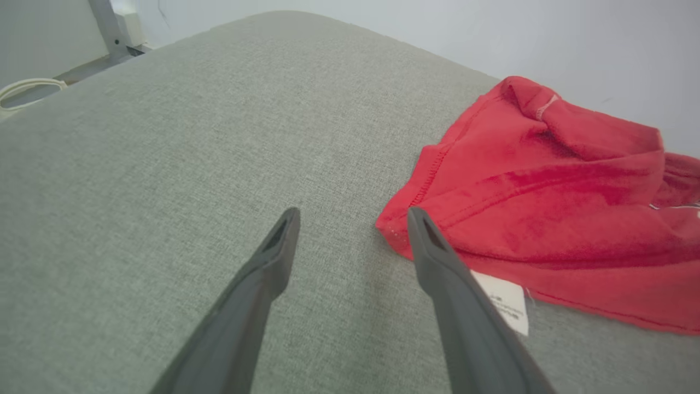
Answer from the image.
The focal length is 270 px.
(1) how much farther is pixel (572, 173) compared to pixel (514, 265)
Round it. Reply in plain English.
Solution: Looks like 4 centimetres.
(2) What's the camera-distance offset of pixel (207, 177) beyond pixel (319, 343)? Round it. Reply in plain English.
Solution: Pixel (207, 177) sits 4 centimetres further back.
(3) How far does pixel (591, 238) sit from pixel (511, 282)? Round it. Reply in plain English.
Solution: ~6 centimetres
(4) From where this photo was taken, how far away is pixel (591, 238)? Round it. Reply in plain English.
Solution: It's roughly 15 centimetres from the lens.
